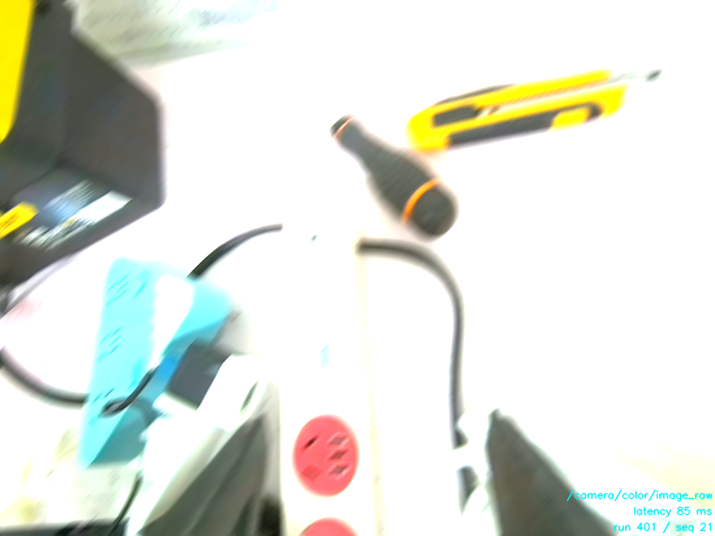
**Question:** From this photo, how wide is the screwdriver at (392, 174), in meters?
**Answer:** 0.029 m

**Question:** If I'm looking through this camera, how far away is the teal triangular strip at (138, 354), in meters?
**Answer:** 0.249 m

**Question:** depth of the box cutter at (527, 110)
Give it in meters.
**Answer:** 0.231 m

